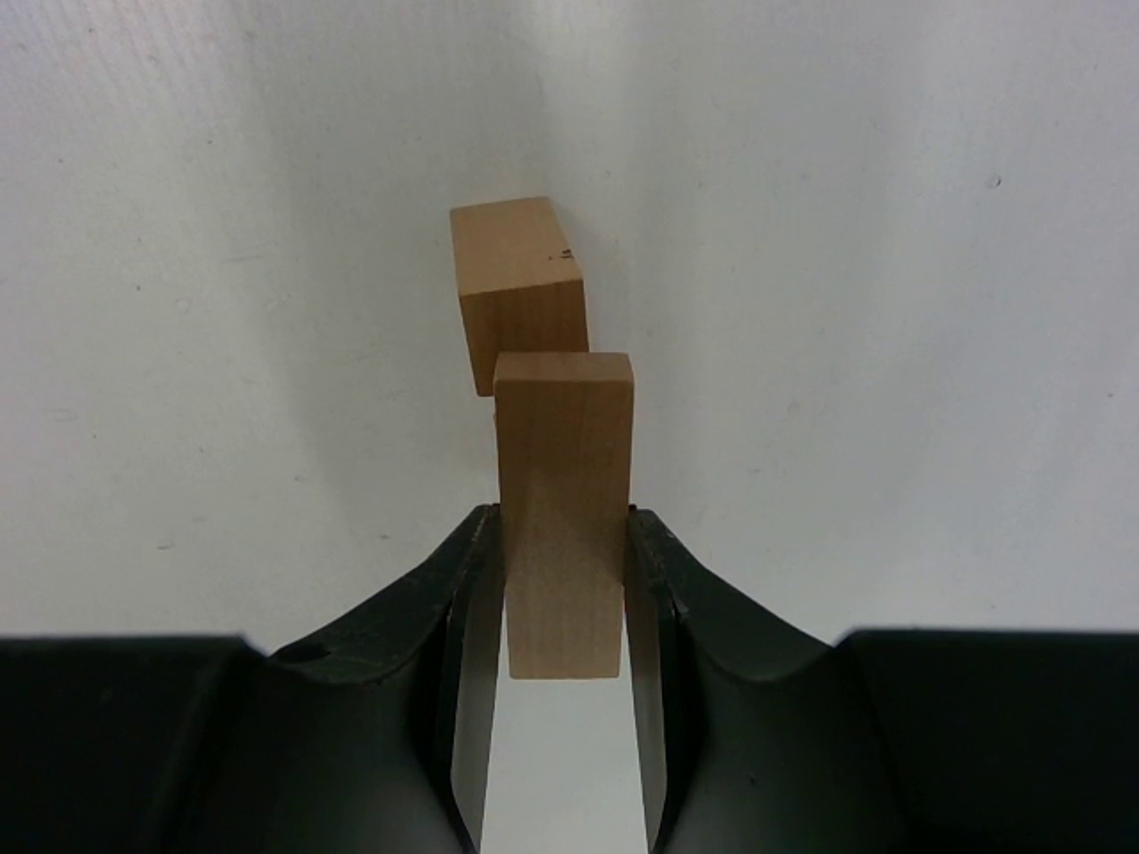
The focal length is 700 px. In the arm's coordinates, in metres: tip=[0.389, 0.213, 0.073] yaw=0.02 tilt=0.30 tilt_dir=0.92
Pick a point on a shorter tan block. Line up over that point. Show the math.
Shorter tan block: pixel (516, 267)
Spot straight below the gripper: (563, 522)
Gap right in the image: about -0.004 m
Gap up in the image: about 0.047 m
Image right, in the arm's axes = (cos(yaw), sin(yaw)) = (cos(0.02), sin(0.02)) = (1.000, 0.020)
Image up, in the arm's axes = (-sin(yaw), cos(yaw)) = (-0.020, 1.000)
Move = gap right * image right + gap up * image up = -0.004 * (1.000, 0.020) + 0.047 * (-0.020, 1.000) = (-0.005, 0.047) m
New position = tip + move = (0.389, 0.213) + (-0.005, 0.047) = (0.384, 0.260) m
Distance to move = sqrt((-0.005)^2 + 0.047^2) = 0.047 m
Lined up already (within 0.02 m)? 0.047 >= 0.02, so no
